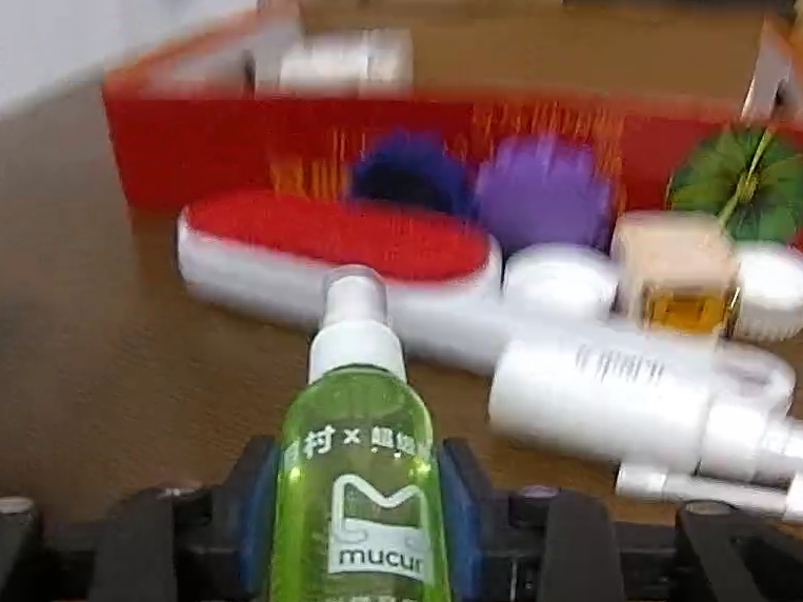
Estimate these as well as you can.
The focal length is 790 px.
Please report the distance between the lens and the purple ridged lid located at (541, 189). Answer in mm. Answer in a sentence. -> Relative to the camera, the purple ridged lid located at (541, 189) sits at a depth of 278mm.
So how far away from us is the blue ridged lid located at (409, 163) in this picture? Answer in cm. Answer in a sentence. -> The blue ridged lid located at (409, 163) has a depth from the camera of 30cm.
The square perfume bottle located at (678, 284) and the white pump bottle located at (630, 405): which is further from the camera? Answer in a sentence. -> For the square perfume bottle located at (678, 284) versus the white pump bottle located at (630, 405), the deeper object is the square perfume bottle.
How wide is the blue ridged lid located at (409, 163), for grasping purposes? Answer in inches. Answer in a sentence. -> Width-wise, the blue ridged lid located at (409, 163) comes in at 1in.
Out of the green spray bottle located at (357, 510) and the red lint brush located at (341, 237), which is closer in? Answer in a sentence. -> Comparing the green spray bottle located at (357, 510) and the red lint brush located at (341, 237), the smaller distance from the camera belongs to the green spray bottle.
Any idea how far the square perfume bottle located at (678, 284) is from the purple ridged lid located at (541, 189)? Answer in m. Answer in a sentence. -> The straight-line distance between the square perfume bottle located at (678, 284) and the purple ridged lid located at (541, 189) is 0.06m.
